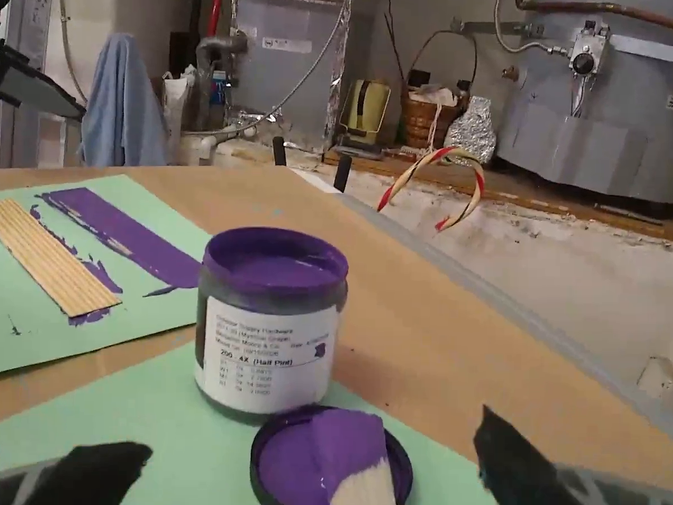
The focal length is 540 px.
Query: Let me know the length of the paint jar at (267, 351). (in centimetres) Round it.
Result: 10 centimeters
